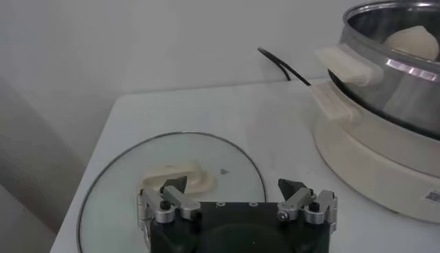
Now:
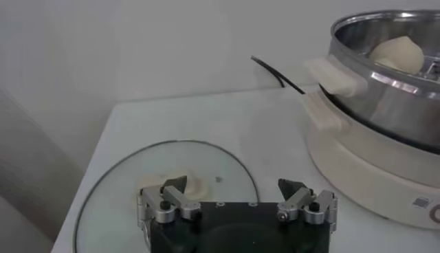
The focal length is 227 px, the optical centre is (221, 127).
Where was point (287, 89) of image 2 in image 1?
[293, 82]
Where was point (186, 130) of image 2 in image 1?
[191, 122]
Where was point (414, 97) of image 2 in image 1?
[432, 85]
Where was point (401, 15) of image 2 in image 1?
[416, 4]
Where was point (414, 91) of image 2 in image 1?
[433, 78]
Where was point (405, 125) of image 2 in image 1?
[421, 115]
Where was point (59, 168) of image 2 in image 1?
[61, 160]
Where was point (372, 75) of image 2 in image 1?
[388, 63]
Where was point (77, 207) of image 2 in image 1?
[80, 198]
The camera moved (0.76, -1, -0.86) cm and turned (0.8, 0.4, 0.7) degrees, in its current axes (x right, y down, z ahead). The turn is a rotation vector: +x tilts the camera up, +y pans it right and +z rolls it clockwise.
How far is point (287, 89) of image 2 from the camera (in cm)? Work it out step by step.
Match in image 1: (293, 82)
Lens distortion: small
With the camera's turn undone = (293, 82) rotated by (-0.8, -0.4, -0.7) degrees = (291, 85)
Shift in x = 291 − 287 = 4 px, too small to triangulate
Depth by eye ≈ 61.8 cm
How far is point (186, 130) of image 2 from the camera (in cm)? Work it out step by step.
Match in image 1: (191, 122)
Lens distortion: small
With the camera's turn undone = (191, 122) rotated by (-0.8, -0.4, -0.7) degrees = (189, 126)
Shift in y = 126 − 130 = -4 px, too small to triangulate
Depth by eye ≈ 49.4 cm
